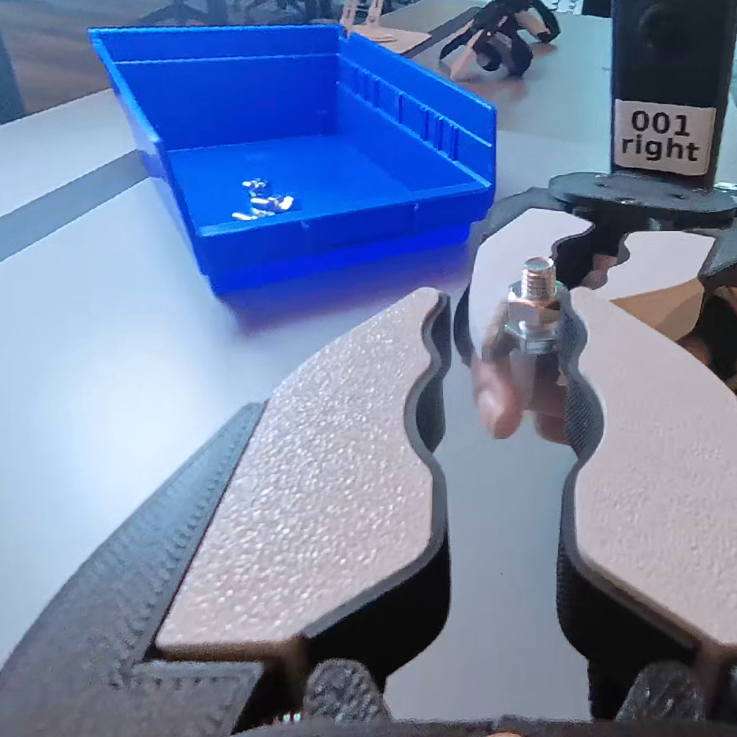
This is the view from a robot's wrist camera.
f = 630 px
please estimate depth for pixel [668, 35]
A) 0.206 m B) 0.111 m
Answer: A
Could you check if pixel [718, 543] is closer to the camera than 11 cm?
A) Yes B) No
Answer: A
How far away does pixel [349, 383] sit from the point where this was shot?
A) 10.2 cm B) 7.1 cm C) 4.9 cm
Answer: A
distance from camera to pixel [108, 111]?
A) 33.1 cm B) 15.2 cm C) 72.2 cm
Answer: C
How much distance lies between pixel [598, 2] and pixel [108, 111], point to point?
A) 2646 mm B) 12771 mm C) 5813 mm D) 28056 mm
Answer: A
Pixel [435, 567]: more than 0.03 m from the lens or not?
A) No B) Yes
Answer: B
